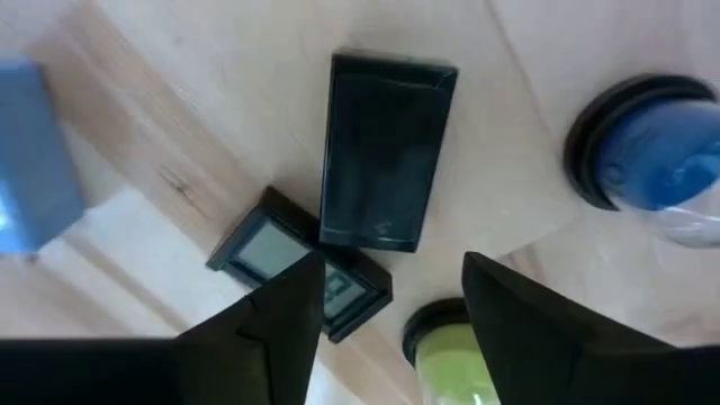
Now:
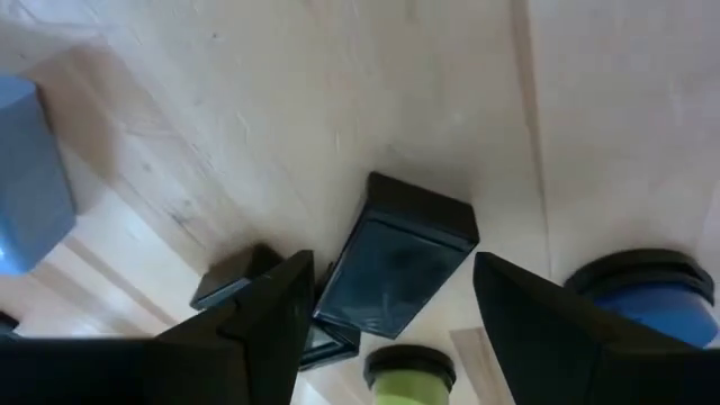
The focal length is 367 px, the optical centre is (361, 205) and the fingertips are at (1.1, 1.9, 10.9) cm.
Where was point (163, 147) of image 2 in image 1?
[154, 104]
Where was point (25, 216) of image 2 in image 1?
[30, 191]
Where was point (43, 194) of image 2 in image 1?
[49, 175]
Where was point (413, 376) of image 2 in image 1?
[460, 332]
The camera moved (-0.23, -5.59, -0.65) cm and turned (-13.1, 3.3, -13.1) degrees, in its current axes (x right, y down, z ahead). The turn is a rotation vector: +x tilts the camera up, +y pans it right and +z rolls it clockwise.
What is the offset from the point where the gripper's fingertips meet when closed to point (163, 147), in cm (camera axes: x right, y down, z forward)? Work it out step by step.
Same point in image 1: (154, 104)
Lens distortion: small
Corrected for the turn = (154, 104) rotated by (13.1, -3.3, 13.1) degrees = (142, -56)
Disparity in y = -56 - 147 = -203 px
Pixels from centre = -56 - 205 = -261 px
Depth = (focal length · move down - pixels from centre · move ahead) / disparity = (367 · (-5.59) - (-261) · (-0.65)) / (-203) = (-2051.53 - 169.65) / (-203) = -2221.18 / (-203) = 10.9 cm
Right of the camera = (x - centre x) · depth / focal length = (163 - 361) · 10.9 / 367 = -5.9 cm
Down from the camera = (y - centre y) · depth / focal length = (147 - 205) · 10.9 / 367 = -1.7 cm
From the fingertips = (right, down, depth) - fingertips = (-5.9, -1.7, 10.9) - (1.1, 1.9, 10.9) = (-7.0, -3.6, 0.0) cm
Between the fingers? no
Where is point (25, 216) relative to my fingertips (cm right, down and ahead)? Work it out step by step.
Same point in image 1: (30, 191)
Lens distortion: small
Corrected for the turn = (30, 191) rotated by (13.1, -3.3, 13.1) degrees = (-10, 14)
Disparity in y = 14 - 216 = -202 px
Pixels from centre = 14 - 205 = -191 px
Depth = (focal length · move down - pixels from centre · move ahead) / disparity = (367 · (-5.59) - (-191) · (-0.65)) / (-202) = (-2051.53 - 124.15) / (-202) = -2175.68 / (-202) = 10.8 cm
Right of the camera = (x - centre x) · depth / focal length = (25 - 361) · 10.8 / 367 = -9.9 cm
Down from the camera = (y - centre y) · depth / focal length = (216 - 205) · 10.8 / 367 = 0.3 cm
From the fingertips = (right, down, depth) - fingertips = (-9.9, 0.3, 10.8) - (1.1, 1.9, 10.9) = (-11.0, -1.6, -0.1) cm
Between the fingers? no
